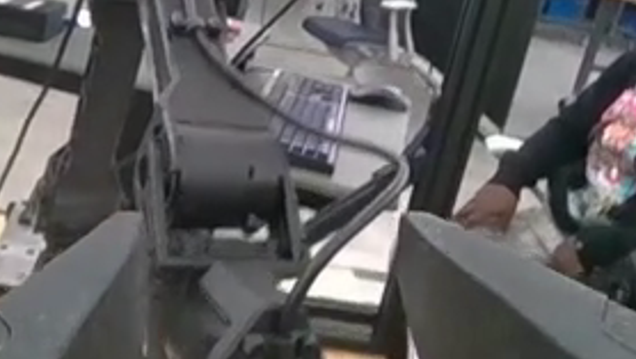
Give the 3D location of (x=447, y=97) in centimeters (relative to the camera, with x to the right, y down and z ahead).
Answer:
(12.1, -8.1, 74.2)

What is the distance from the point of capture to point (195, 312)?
0.364m

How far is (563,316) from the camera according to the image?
3.04 inches

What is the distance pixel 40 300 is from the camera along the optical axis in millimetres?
75

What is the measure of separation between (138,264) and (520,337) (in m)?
0.047

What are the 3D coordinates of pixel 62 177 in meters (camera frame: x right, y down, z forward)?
(-0.262, -0.001, 0.734)

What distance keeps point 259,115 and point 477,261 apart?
34.1 cm

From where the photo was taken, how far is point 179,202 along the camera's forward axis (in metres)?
0.371

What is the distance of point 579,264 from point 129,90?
1.129 m

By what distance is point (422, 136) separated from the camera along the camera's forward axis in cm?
76.6

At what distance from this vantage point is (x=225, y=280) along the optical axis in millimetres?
364

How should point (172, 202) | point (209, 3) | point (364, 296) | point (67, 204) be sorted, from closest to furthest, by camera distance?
point (172, 202)
point (209, 3)
point (67, 204)
point (364, 296)

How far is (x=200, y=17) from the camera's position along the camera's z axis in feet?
1.538

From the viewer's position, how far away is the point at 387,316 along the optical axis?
0.840m

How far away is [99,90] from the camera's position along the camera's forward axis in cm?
64.7

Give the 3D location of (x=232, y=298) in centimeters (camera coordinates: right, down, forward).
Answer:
(-4.2, 5.6, 35.4)

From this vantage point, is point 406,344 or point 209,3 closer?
point 209,3

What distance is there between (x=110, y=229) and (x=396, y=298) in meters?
0.757

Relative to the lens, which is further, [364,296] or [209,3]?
[364,296]

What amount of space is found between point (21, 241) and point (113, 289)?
2.648ft

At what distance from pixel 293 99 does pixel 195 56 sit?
3.014 ft

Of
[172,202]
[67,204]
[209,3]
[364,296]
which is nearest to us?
[172,202]
